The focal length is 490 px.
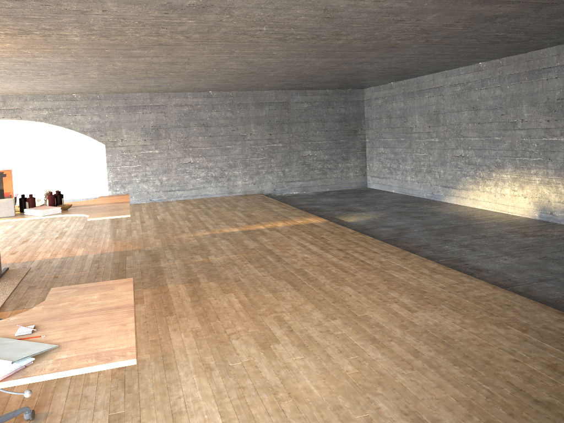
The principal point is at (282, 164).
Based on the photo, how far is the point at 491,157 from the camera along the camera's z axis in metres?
8.45

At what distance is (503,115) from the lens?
319 inches

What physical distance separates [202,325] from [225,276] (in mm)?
1266

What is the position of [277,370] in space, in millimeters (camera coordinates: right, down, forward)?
(-28, 1246, 2940)

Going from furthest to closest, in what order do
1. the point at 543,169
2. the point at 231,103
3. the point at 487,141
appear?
the point at 231,103 > the point at 487,141 > the point at 543,169

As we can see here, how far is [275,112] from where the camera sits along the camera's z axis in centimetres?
1206

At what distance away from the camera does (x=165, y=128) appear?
11.3 m

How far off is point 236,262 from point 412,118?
6564mm

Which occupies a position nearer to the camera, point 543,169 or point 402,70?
point 543,169

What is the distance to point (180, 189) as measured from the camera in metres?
11.4

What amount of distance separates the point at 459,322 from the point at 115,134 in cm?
915

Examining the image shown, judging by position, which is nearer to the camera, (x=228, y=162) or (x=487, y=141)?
(x=487, y=141)

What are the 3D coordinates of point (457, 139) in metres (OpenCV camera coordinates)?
(3.35, -0.47, 9.27)

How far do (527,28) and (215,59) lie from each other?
13.0ft

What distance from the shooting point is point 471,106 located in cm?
886

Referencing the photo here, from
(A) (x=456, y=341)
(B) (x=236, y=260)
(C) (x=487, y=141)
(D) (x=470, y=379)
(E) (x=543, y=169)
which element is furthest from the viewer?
(C) (x=487, y=141)

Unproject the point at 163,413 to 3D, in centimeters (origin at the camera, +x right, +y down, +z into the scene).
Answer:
(-62, 130, 253)

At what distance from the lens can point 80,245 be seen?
680 cm

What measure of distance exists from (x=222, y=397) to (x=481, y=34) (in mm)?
5073

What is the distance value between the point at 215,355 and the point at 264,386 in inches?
21.2

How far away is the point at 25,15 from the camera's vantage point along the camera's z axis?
406cm

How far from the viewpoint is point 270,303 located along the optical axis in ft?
13.5

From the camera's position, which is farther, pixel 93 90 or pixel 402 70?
pixel 93 90
